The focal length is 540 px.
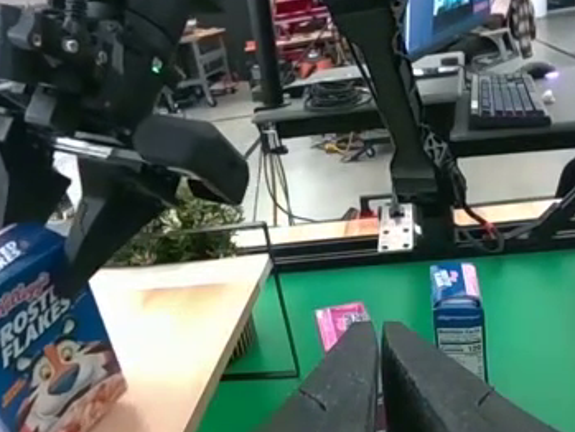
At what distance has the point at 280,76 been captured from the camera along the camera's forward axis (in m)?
1.22

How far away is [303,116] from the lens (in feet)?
3.77

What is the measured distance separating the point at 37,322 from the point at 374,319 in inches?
16.81

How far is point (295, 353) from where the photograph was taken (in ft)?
1.92

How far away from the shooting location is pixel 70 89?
0.28m

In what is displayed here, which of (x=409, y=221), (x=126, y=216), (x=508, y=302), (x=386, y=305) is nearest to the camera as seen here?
(x=126, y=216)

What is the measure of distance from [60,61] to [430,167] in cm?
48.7

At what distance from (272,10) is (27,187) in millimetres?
957

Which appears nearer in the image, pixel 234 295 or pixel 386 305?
pixel 234 295

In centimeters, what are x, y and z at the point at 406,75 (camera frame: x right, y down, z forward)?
(13.3, -15.6, 59.4)

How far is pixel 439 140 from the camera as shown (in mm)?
675

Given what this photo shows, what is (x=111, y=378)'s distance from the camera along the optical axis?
33.2cm

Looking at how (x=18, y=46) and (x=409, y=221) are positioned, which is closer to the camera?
(x=18, y=46)

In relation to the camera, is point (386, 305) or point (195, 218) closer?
point (195, 218)

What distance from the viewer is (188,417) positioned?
32.0 cm

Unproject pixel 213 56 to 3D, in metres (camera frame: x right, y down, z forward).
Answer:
(-0.723, -1.577, 5.507)

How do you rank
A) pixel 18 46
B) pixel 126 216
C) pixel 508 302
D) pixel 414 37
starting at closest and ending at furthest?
pixel 18 46 → pixel 126 216 → pixel 508 302 → pixel 414 37

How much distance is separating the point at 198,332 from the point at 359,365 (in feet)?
1.13

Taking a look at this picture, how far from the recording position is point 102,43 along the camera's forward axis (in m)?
0.29

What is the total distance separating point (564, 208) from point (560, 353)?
248mm

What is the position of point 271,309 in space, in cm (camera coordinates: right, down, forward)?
(-2.0, 12.2, 69.7)

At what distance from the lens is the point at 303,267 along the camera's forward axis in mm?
782

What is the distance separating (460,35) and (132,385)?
1.09 m
